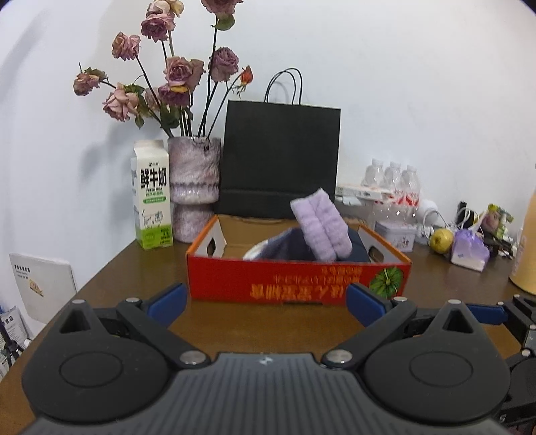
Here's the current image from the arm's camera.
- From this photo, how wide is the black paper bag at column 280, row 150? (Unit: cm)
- 25 centimetres
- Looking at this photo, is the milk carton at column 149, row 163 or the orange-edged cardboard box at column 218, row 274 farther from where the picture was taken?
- The milk carton
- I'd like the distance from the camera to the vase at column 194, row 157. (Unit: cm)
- 50 centimetres
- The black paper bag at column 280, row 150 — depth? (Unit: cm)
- 52 centimetres
